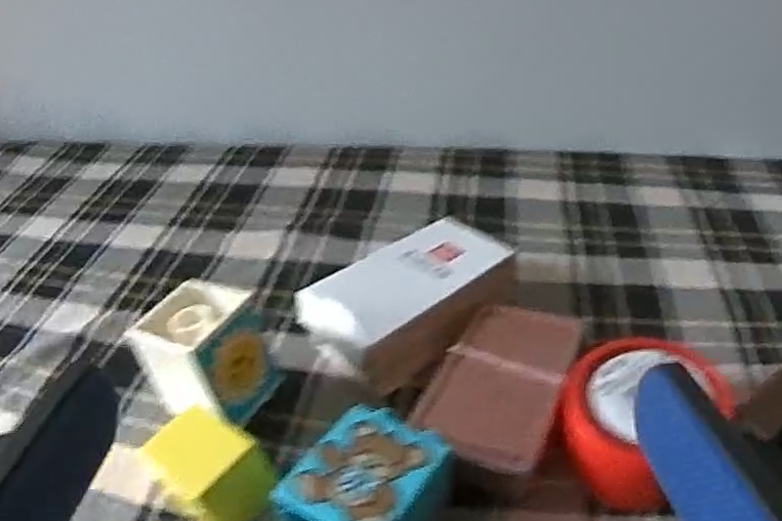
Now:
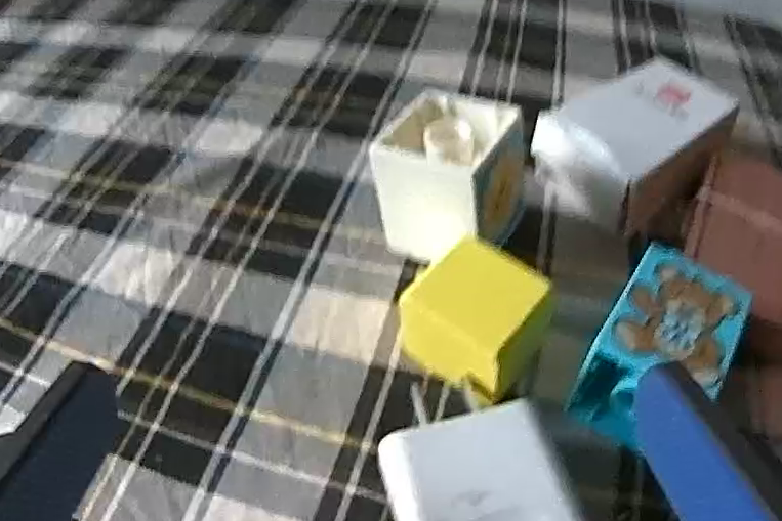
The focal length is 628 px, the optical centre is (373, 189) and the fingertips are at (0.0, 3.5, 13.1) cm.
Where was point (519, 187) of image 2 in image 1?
[267, 358]
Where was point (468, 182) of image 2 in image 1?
[193, 359]
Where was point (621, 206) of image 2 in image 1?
[364, 367]
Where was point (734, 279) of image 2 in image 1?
[437, 433]
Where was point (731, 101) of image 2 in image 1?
[505, 251]
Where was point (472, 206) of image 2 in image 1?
[204, 378]
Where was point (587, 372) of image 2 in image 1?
[283, 515]
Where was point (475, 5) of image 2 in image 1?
[306, 179]
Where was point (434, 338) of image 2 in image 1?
[167, 484]
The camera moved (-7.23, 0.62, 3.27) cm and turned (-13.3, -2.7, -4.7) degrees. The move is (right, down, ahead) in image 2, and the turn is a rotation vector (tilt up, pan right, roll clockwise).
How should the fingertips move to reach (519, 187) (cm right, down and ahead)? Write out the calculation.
In image 1: (267, 358)
Lens distortion: small
Corrected for the turn = (267, 358) rotated by (13.3, 2.7, 4.7) degrees = (293, 200)
Disparity in x = 293 - 519 = -226 px
Pixels from centre = 293 - 373 = -80 px
Depth = (focal length * move right - pixels from centre * move ahead) / disparity = (628 * (-7.23) - (-80) * 3.27) / (-226) = (-4540.44 - (-261.6)) / (-226) = -4278.84 / (-226) = 18.9 cm
Right of the camera = (x - centre x) * depth / focal length = (519 - 373) * 18.9 / 628 = 4.4 cm
Down from the camera = (y - centre y) * depth / focal length = (187 - 189) * 18.9 / 628 = -0.1 cm
Offset = (right, down, depth) - fingertips = (4.4, -0.1, 18.9) - (0.0, 3.5, 13.1) = (4.4, -3.6, 5.8) cm
Between the fingers? no
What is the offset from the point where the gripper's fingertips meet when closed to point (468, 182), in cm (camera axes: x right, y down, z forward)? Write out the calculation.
In image 1: (193, 359)
Lens distortion: small
Corrected for the turn = (193, 359) rotated by (13.3, 2.7, 4.7) degrees = (223, 195)
Disparity in x = 223 - 468 = -245 px
Pixels from centre = 223 - 373 = -150 px
Depth = (focal length * move right - pixels from centre * move ahead) / disparity = (628 * (-7.23) - (-150) * 3.27) / (-245) = (-4540.44 - (-490.5)) / (-245) = -4049.94 / (-245) = 16.5 cm
Right of the camera = (x - centre x) * depth / focal length = (468 - 373) * 16.5 / 628 = 2.5 cm
Down from the camera = (y - centre y) * depth / focal length = (182 - 189) * 16.5 / 628 = -0.2 cm
Offset = (right, down, depth) - fingertips = (2.5, -0.2, 16.5) - (0.0, 3.5, 13.1) = (2.5, -3.7, 3.4) cm
Between the fingers? no
